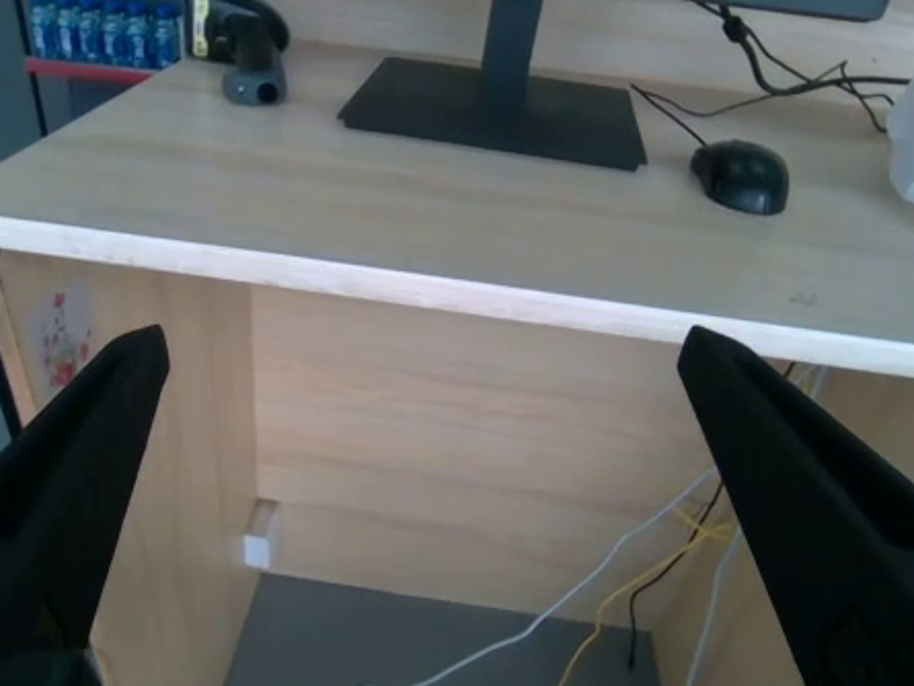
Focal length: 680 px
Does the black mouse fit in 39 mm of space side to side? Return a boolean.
false
